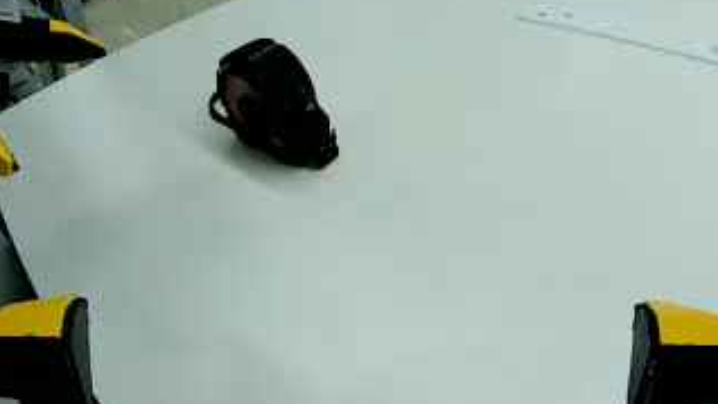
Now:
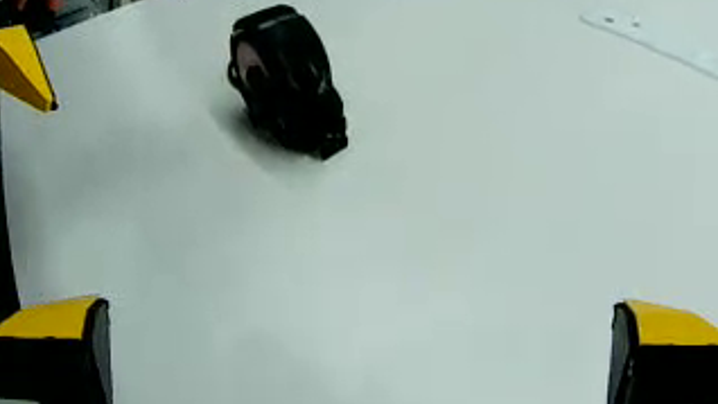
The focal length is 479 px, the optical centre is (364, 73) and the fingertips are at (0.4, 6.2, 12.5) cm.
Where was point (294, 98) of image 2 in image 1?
[288, 117]
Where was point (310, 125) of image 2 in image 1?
[304, 141]
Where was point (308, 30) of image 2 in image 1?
[290, 56]
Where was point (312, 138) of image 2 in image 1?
[308, 152]
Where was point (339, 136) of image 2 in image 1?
[331, 147]
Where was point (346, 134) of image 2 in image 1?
[336, 145]
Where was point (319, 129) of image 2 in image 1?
[313, 144]
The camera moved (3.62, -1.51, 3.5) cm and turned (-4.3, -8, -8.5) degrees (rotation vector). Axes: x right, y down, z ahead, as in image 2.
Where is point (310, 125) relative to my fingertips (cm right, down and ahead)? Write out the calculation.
In image 1: (304, 141)
Lens distortion: small
With the camera's turn undone = (304, 141) rotated by (4.3, 8, 8.5) degrees = (365, 100)
Parallax in x = 365 - 310 = 55 px
Pixels from centre = 365 - 364 = 1 px
Depth = (focal length * move right - pixels from centre * move ahead) / parallax = (479 * 3.62 - 1 * 3.5) / 55 = (1733.98 - 3.5) / 55 = 1730.48 / 55 = 31.5 cm
Right of the camera = (x - centre x) * depth / focal length = (310 - 364) * 31.5 / 479 = -3.6 cm
Down from the camera = (y - centre y) * depth / focal length = (125 - 73) * 31.5 / 479 = 3.4 cm
From the fingertips = (right, down, depth) - fingertips = (-3.6, 3.4, 31.5) - (0.4, 6.2, 12.5) = (-4.0, -2.8, 19.0) cm
Between the fingers? no
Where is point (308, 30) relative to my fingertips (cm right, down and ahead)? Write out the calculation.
In image 1: (290, 56)
Lens distortion: small
With the camera's turn undone = (290, 56) rotated by (4.3, 8, 8.5) degrees = (363, 15)
Parallax in x = 363 - 308 = 55 px
Pixels from centre = 363 - 364 = -1 px
Depth = (focal length * move right - pixels from centre * move ahead) / parallax = (479 * 3.62 - (-1) * 3.5) / 55 = (1733.98 - (-3.5)) / 55 = 1737.48 / 55 = 31.6 cm
Right of the camera = (x - centre x) * depth / focal length = (308 - 364) * 31.6 / 479 = -3.7 cm
Down from the camera = (y - centre y) * depth / focal length = (30 - 73) * 31.6 / 479 = -2.8 cm
From the fingertips = (right, down, depth) - fingertips = (-3.7, -2.8, 31.6) - (0.4, 6.2, 12.5) = (-4.1, -9.0, 19.1) cm
Between the fingers? no
